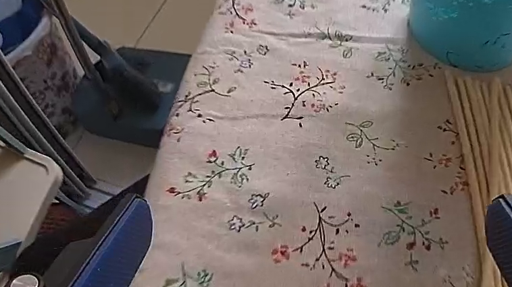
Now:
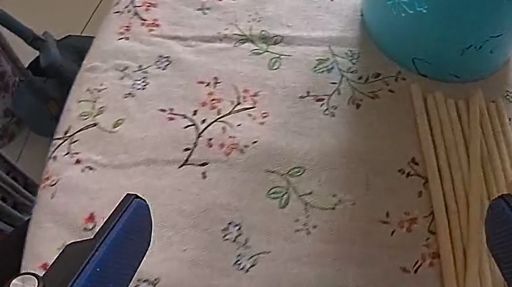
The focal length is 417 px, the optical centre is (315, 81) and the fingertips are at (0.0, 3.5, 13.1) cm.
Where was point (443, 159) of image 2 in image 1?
[471, 123]
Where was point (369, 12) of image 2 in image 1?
[413, 19]
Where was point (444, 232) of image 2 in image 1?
[472, 171]
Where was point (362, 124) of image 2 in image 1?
[411, 96]
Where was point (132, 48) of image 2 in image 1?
[236, 39]
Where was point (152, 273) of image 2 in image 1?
[263, 190]
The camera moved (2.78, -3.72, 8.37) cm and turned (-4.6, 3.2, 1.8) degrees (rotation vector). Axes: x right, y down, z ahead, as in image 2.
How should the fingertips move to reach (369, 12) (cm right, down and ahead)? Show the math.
Match in image 1: (413, 19)
Lens distortion: small
With the camera's turn undone = (413, 19) rotated by (4.6, -3.2, -1.8) degrees = (388, -18)
Parallax in y = -18 - 12 = -30 px
Pixels from centre = -18 - 81 = -99 px
Depth = (focal length * move down - pixels from centre * move ahead) / parallax = (417 * (-3.72) - (-99) * 8.37) / (-30) = (-1551.24 - (-828.63)) / (-30) = -722.61 / (-30) = 24.1 cm
Right of the camera = (x - centre x) * depth / focal length = (369 - 315) * 24.1 / 417 = 3.1 cm
Down from the camera = (y - centre y) * depth / focal length = (12 - 81) * 24.1 / 417 = -4.0 cm
Offset = (right, down, depth) - fingertips = (3.1, -4.0, 24.1) - (0.0, 3.5, 13.1) = (3.1, -7.5, 11.0) cm
Would closing now pinch that exact spot? no
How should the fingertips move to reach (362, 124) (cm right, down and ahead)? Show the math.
Match in image 1: (411, 96)
Lens distortion: small
With the camera's turn undone = (411, 96) rotated by (4.6, -3.2, -1.8) degrees = (387, 60)
Parallax in y = 60 - 124 = -64 px
Pixels from centre = 60 - 81 = -21 px
Depth = (focal length * move down - pixels from centre * move ahead) / parallax = (417 * (-3.72) - (-21) * 8.37) / (-64) = (-1551.24 - (-175.77)) / (-64) = -1375.47 / (-64) = 21.5 cm
Right of the camera = (x - centre x) * depth / focal length = (362 - 315) * 21.5 / 417 = 2.4 cm
Down from the camera = (y - centre y) * depth / focal length = (124 - 81) * 21.5 / 417 = 2.2 cm
Offset = (right, down, depth) - fingertips = (2.4, 2.2, 21.5) - (0.0, 3.5, 13.1) = (2.4, -1.3, 8.4) cm
Would closing now pinch that exact spot? no
